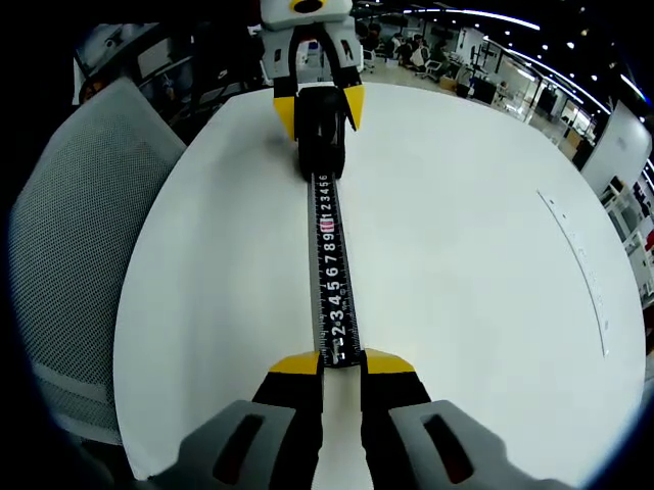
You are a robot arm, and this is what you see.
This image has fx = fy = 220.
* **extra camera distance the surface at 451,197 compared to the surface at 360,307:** 6.1 cm
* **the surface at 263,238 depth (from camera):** 17.4 cm
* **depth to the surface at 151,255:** 16.4 cm
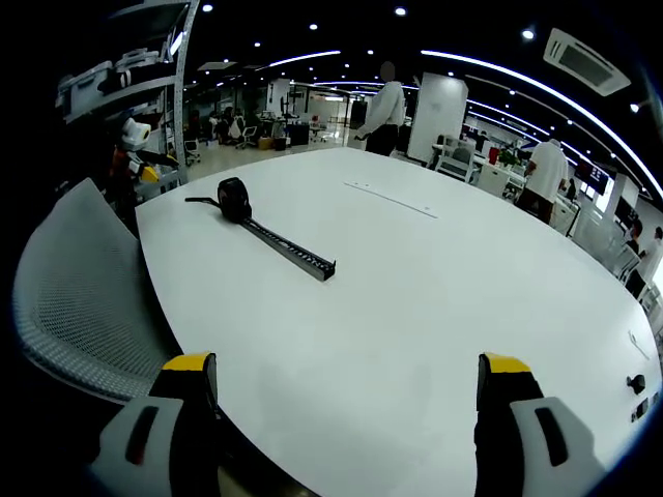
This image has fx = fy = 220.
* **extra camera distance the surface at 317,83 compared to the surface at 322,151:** 425.8 cm
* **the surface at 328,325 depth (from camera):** 25.9 cm
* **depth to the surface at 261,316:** 25.7 cm
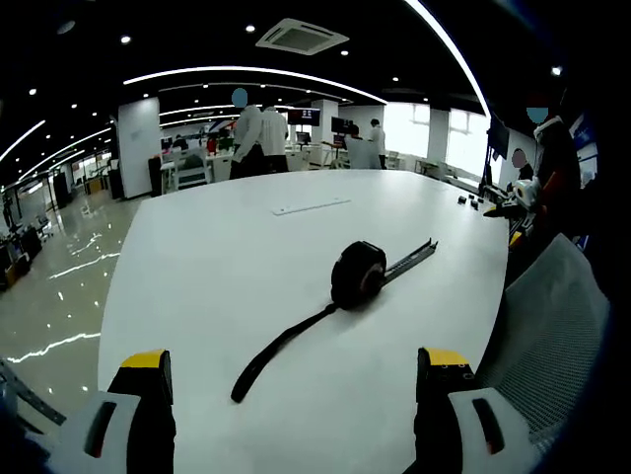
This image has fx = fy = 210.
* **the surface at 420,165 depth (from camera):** 457.9 cm
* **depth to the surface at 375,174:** 133.9 cm
